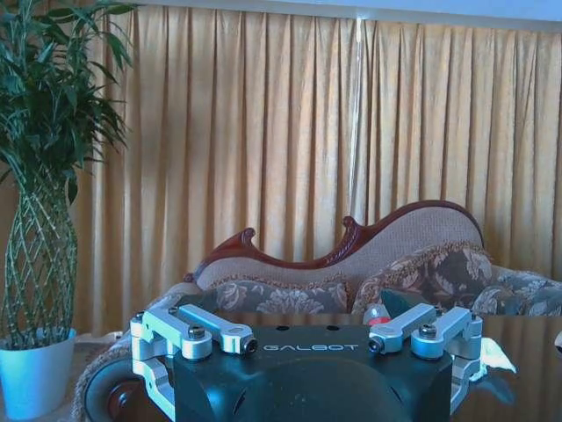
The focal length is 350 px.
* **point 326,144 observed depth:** 2.431 meters
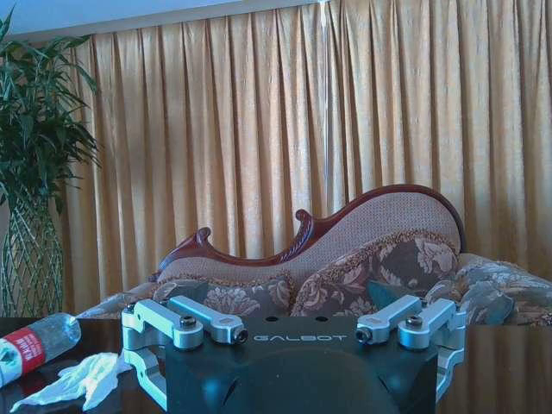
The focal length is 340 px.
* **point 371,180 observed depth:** 2.306 meters
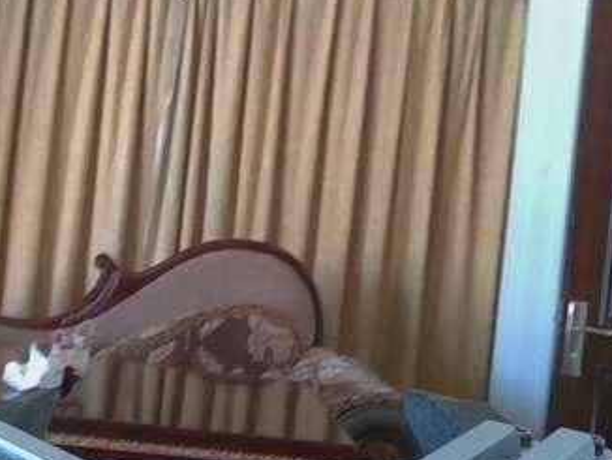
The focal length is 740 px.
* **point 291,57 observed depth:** 3.295 meters
